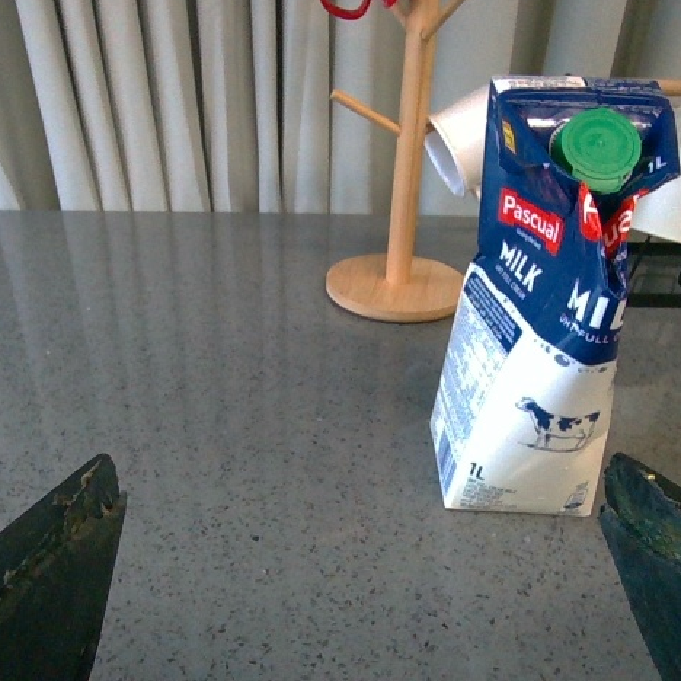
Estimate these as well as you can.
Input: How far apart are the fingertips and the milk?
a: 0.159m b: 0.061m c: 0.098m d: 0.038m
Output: a
